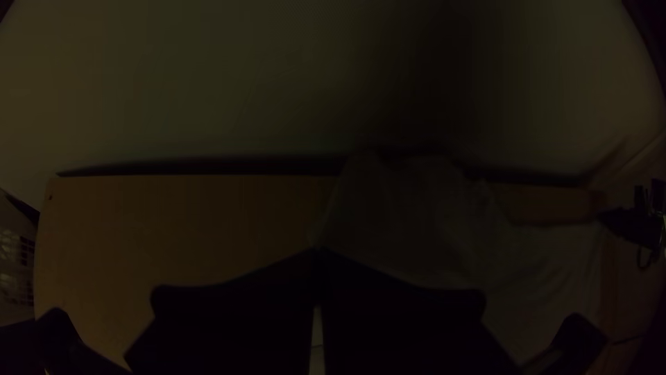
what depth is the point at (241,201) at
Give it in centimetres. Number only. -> 19.8
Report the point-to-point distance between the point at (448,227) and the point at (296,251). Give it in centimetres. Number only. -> 12.7
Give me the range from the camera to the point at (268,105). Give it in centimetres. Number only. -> 17.2
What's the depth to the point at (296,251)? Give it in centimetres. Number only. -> 18.3
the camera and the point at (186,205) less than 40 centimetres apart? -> Yep
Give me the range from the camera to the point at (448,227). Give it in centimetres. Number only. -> 17.9
